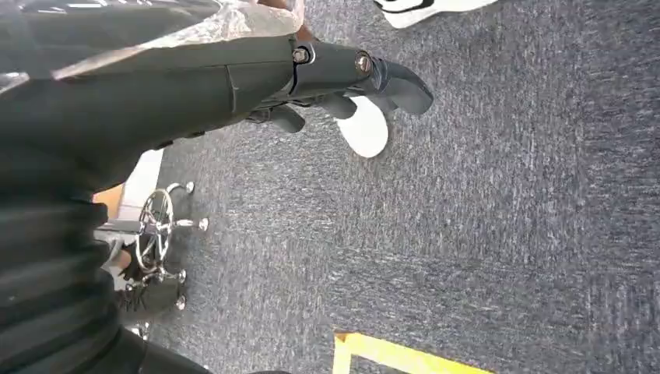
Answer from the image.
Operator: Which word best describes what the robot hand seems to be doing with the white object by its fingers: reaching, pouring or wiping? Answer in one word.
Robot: Reaching
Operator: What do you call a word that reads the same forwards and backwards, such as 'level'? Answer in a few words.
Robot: A palindrome
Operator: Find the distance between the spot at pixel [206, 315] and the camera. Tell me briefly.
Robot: 1077 millimetres or so.
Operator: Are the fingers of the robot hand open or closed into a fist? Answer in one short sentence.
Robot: The robot hand's fingers are open.
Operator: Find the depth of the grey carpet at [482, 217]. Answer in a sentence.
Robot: It's 575 millimetres away.
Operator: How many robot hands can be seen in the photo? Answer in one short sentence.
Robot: There is one robot hand in view.
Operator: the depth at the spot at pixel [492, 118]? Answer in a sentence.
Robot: It's about 599 millimetres away.
